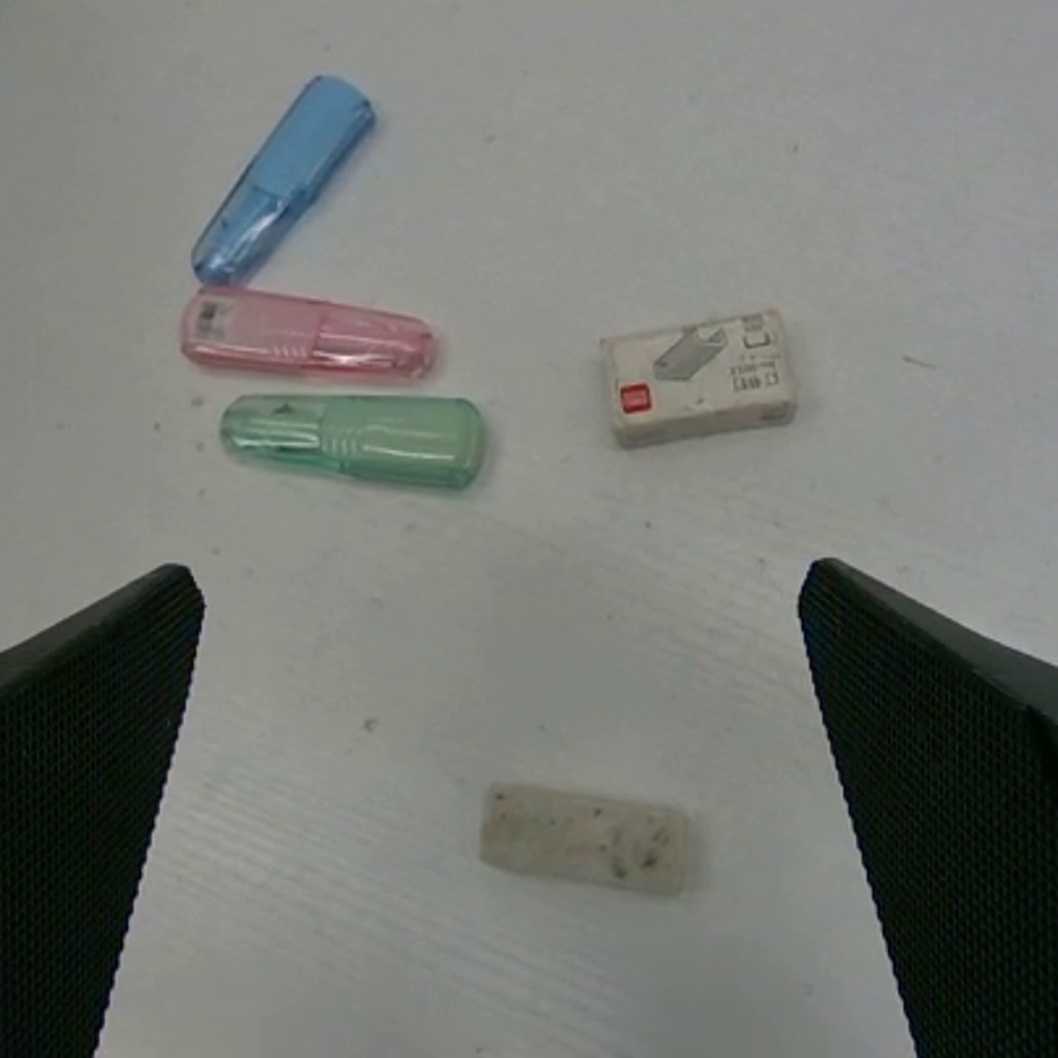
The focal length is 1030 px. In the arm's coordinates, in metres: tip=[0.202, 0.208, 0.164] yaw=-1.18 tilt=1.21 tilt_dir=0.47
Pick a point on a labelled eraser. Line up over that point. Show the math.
Labelled eraser: at (548, 834)
Going straight down, the gripper lands at: (613, 680)
Offset right in the image ≈ -0.017 m
Offset up in the image ≈ -0.042 m
Image right, in the arm's axes = (cos(yaw), sin(yaw)) = (cos(-1.18), sin(-1.18)) = (0.381, -0.925)
Image up, in the arm's axes = (-sin(yaw), cos(yaw)) = (0.925, 0.381)
Move = offset right * image right + offset up * image up = -0.017 * (0.381, -0.925) + (-0.042) * (0.925, 0.381) = (-0.045, 0.000) m
Target = tip + move = (0.202, 0.208) + (-0.045, 0.000) = (0.157, 0.208) m
Distance to move = sqrt((-0.045)^2 + 0.000^2) = 0.045 m
Lined up to begin with (within 0.02 m)? 0.045 >= 0.02, so no
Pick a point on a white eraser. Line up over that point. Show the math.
White eraser: at (716, 375)
Going straight down, the gripper lands at: (613, 680)
Offset right in the image ≈ 0.035 m
Offset up in the image ≈ 0.084 m
Image right, in the arm's axes = (cos(yaw), sin(yaw)) = (cos(-1.18), sin(-1.18)) = (0.381, -0.925)
Image up, in the arm's axes = (-sin(yaw), cos(yaw)) = (0.925, 0.381)
Move = offset right * image right + offset up * image up = 0.035 * (0.381, -0.925) + 0.084 * (0.925, 0.381) = (0.091, 0.000) m
Target = tip + move = (0.202, 0.208) + (0.091, 0.000) = (0.293, 0.208) m
Distance to move = sqrt(0.091^2 + 0.000^2) = 0.091 m
Lined up to begin with (within 0.02 m)? 0.091 >= 0.02, so no
